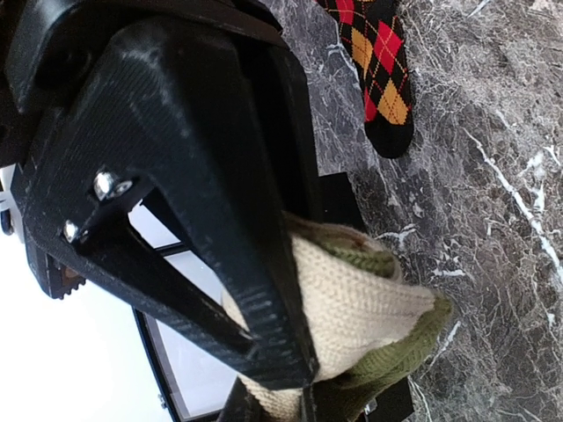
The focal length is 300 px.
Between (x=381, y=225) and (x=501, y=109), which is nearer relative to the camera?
(x=501, y=109)

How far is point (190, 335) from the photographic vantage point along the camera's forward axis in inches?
2.58

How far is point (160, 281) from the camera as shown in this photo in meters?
0.066

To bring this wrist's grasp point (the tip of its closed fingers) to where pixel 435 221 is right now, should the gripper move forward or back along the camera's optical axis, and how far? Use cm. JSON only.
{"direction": "forward", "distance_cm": 17.2}

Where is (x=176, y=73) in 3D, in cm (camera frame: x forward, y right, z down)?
(3.2, -1.1, -1.6)

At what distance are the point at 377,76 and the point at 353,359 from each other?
0.281 meters

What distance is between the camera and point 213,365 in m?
0.519

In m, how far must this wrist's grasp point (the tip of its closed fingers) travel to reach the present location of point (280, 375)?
0.033

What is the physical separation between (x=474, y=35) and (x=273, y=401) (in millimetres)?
269

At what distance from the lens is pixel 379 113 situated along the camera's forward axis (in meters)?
0.279

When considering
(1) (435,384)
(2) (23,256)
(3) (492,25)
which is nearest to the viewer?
(3) (492,25)

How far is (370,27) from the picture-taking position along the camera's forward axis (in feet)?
0.858

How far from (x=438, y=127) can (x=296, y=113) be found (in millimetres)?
224

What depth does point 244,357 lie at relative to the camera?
0.207ft

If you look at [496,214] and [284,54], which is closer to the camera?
[284,54]

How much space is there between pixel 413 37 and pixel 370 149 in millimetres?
135

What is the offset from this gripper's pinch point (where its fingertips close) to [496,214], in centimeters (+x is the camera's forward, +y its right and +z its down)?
(10.9, 17.9, -5.2)

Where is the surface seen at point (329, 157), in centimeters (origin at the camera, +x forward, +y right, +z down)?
(40.4, 7.5, -7.4)

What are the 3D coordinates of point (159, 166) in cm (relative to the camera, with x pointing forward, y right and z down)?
(3.8, -1.5, -0.6)

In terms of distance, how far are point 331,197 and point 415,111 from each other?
145 millimetres

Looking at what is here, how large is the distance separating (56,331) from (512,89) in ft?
2.407

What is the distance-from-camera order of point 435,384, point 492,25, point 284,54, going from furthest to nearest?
1. point 435,384
2. point 492,25
3. point 284,54

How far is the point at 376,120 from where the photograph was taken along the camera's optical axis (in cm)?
28.7

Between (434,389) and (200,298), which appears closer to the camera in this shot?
(200,298)

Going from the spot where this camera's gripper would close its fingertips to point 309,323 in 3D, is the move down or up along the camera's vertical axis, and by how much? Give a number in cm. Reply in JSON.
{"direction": "up", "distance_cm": 3.2}

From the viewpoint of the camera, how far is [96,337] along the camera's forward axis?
0.471 m

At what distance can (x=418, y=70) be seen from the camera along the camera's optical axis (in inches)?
9.35
